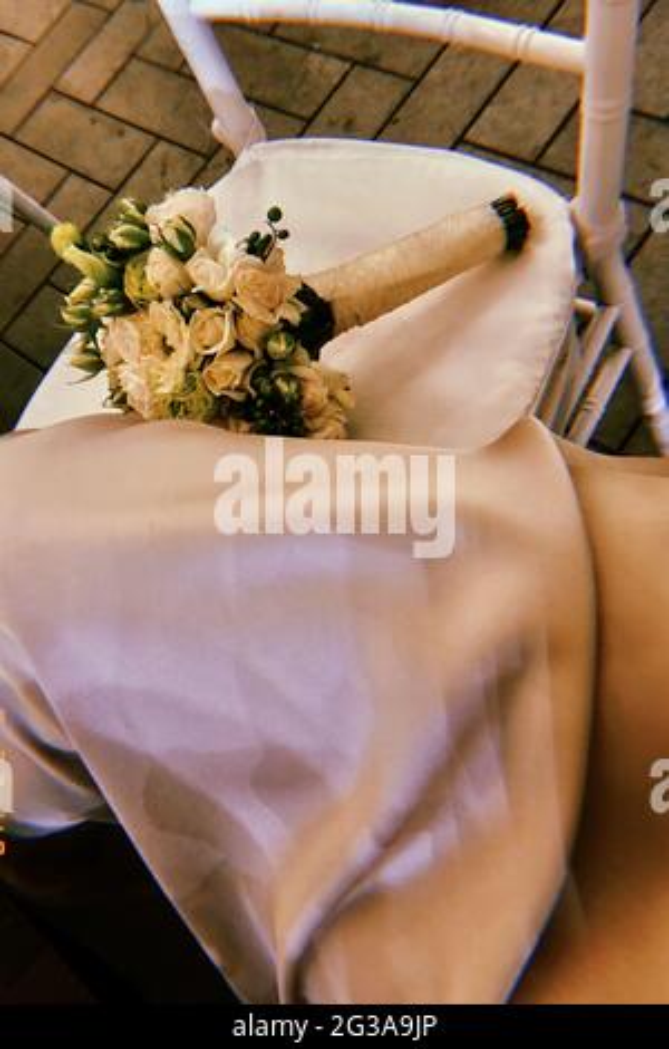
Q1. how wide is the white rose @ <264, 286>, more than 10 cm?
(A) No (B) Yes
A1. (A) No

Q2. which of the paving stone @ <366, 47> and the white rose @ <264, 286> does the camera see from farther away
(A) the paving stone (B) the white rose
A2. (A) the paving stone

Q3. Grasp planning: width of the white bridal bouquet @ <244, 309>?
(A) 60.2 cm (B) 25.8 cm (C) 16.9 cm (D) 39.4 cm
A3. (C) 16.9 cm

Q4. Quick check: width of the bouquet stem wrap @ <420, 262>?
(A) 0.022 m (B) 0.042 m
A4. (B) 0.042 m

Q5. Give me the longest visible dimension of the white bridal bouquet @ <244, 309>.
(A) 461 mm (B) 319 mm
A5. (B) 319 mm

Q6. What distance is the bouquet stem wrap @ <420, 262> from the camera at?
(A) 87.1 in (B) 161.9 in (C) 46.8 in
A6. (C) 46.8 in

